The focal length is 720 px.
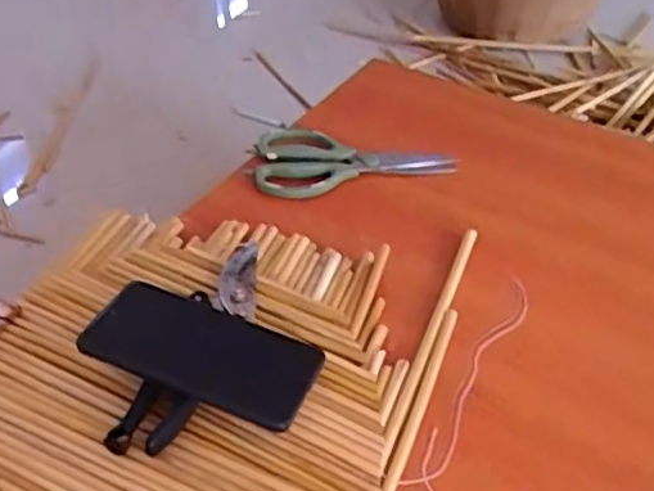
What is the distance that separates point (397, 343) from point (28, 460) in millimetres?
279

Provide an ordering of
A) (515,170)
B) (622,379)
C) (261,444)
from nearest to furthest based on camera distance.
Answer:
(261,444)
(622,379)
(515,170)

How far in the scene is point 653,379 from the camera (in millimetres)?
543

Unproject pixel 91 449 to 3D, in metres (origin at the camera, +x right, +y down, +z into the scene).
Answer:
(-0.157, 0.136, 0.483)

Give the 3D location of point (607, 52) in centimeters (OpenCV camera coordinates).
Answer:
(54.5, -37.7, 141.0)

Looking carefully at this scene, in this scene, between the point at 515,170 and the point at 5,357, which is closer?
the point at 5,357

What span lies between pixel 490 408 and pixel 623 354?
0.119m

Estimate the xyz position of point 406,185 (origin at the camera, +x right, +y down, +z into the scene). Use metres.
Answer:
(0.081, -0.061, 0.734)

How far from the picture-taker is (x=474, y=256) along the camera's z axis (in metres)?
0.650

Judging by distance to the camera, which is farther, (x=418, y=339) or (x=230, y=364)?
(x=418, y=339)

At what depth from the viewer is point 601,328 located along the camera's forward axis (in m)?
0.582

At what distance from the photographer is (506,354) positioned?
572mm

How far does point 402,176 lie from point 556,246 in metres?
0.173

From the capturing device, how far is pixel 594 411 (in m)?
0.523

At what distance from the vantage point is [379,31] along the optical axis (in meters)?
1.636

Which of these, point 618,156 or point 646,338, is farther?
point 618,156

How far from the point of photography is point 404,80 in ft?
3.008

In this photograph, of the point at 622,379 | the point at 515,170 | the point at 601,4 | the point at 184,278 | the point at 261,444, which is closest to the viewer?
the point at 261,444

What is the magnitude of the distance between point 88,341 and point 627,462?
0.383 metres

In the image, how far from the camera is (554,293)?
61.6cm

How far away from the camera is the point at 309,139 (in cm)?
77.7

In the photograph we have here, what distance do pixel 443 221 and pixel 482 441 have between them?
9.36 inches

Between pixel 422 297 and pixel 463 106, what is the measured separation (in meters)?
0.338
